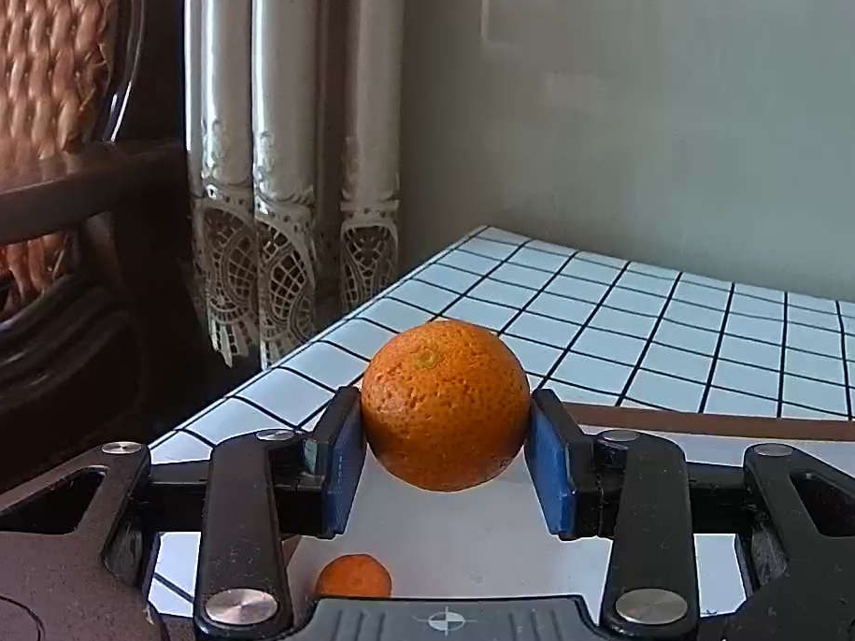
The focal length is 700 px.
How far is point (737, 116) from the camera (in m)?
0.565
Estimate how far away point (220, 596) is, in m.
0.062
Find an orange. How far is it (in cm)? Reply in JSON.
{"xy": [445, 394], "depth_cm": 13.5}
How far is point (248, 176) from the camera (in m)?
0.622
